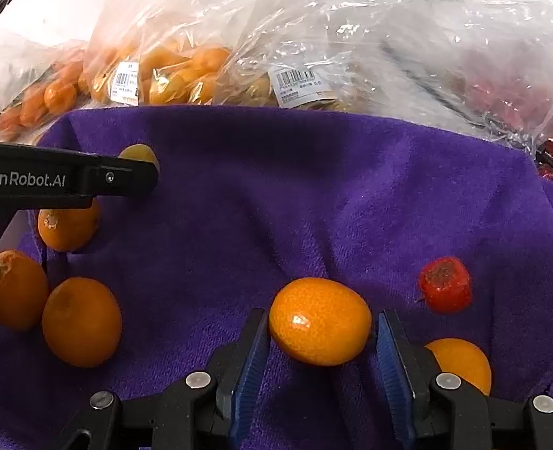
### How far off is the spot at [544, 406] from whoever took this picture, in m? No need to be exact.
Maybe 0.05m.

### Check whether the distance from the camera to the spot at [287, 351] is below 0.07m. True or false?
False.

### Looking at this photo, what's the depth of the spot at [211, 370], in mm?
That's 83mm.

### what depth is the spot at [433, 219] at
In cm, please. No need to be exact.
Approximately 15cm.

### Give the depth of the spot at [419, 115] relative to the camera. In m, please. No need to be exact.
The spot at [419, 115] sits about 0.18m away.

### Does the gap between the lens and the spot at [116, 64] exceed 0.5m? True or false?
False.

